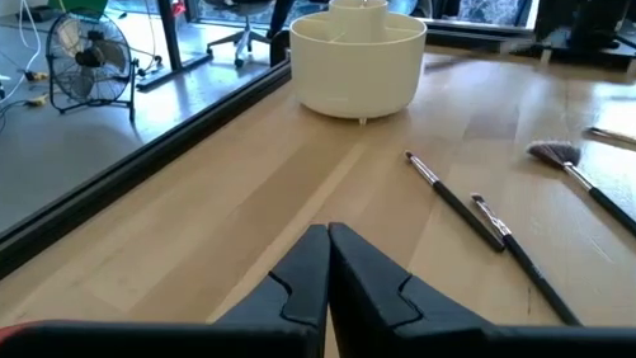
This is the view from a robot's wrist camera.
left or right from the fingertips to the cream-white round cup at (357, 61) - Right.
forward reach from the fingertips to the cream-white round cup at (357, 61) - 32 centimeters.
